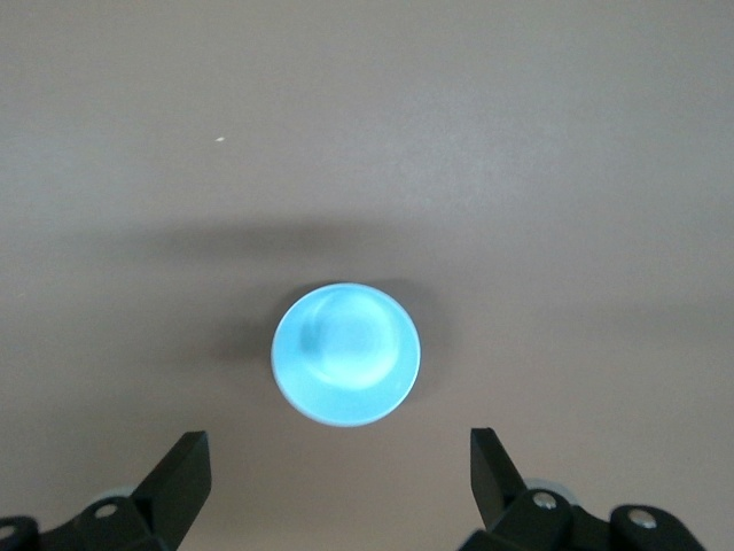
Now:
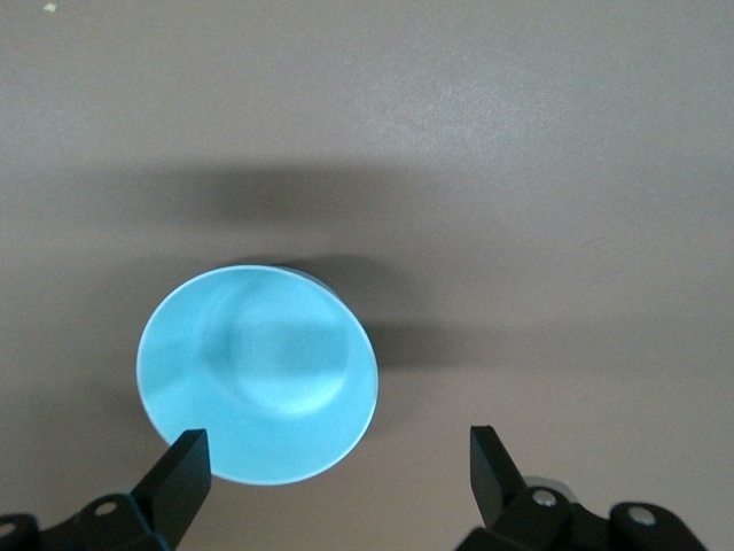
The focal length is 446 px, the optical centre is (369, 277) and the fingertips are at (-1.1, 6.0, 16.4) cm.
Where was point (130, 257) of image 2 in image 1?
[255, 284]
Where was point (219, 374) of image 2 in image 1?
[311, 359]
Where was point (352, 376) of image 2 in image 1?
[403, 356]
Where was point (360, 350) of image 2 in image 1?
[408, 339]
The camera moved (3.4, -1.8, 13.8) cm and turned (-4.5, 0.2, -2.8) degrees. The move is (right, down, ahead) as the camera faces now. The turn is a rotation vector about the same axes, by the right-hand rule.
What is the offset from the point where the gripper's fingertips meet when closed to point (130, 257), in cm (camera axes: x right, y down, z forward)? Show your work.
Match in image 1: (255, 284)
Lens distortion: small
With the camera's turn undone = (255, 284) rotated by (4.5, -0.2, 2.8) degrees = (254, 243)
Disparity in x = 254 - 130 = 124 px
Pixels from centre = 254 - 369 = -115 px
Depth = (focal length · move right - pixels from centre · move ahead) / disparity = (446 · 3.4 - (-115) · 13.8) / 124 = (1516.4 - (-1587)) / 124 = 3103.4 / 124 = 25.0 cm
Right of the camera ≈ -13.5 cm
Down from the camera ≈ -1.1 cm
From the fingertips = (right, down, depth) - fingertips = (-13.5, -1.1, 25.0) - (-1.1, 6.0, 16.4) = (-12.4, -7.1, 8.6) cm
Is that point where the fingertips would close? no
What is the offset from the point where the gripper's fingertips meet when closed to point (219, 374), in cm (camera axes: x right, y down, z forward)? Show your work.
Match in image 1: (311, 359)
Lens distortion: small
With the camera's turn undone = (311, 359) rotated by (4.5, -0.2, 2.8) degrees = (307, 320)
Disparity in x = 307 - 219 = 88 px
Pixels from centre = 307 - 369 = -62 px
Depth = (focal length · move right - pixels from centre · move ahead) / disparity = (446 · 3.4 - (-62) · 13.8) / 88 = (1516.4 - (-855.6)) / 88 = 2372 / 88 = 27.0 cm
Right of the camera = (x - centre x) · depth / focal length = (219 - 369) · 27.0 / 446 = -9.1 cm
Down from the camera = (y - centre y) · depth / focal length = (374 - 277) · 27.0 / 446 = 5.9 cm
From the fingertips = (right, down, depth) - fingertips = (-9.1, 5.9, 27.0) - (-1.1, 6.0, 16.4) = (-8.0, -0.1, 10.6) cm
Is that point where the fingertips would close? no
